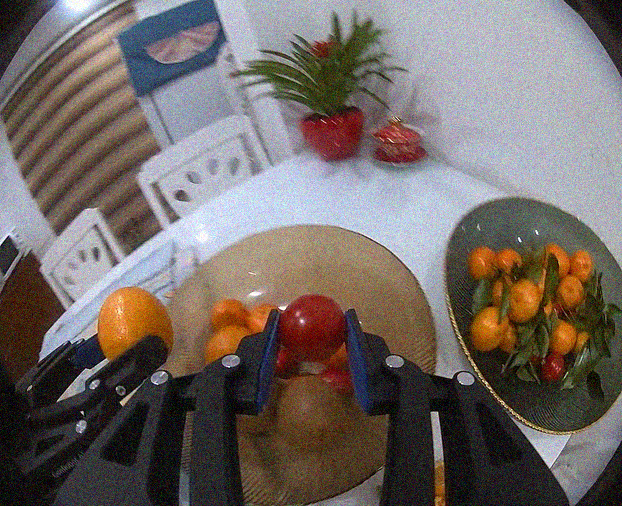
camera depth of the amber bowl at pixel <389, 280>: 21.1 cm
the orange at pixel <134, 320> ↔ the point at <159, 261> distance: 37.8 cm
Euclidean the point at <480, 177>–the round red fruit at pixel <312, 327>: 46.7 cm
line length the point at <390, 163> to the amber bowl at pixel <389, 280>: 31.9 cm
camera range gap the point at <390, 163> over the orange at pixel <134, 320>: 32.8 cm
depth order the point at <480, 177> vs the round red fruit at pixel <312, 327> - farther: the point at <480, 177>
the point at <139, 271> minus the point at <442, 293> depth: 18.0 cm
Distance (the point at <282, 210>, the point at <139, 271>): 34.0 cm
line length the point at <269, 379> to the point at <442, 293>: 23.3 cm
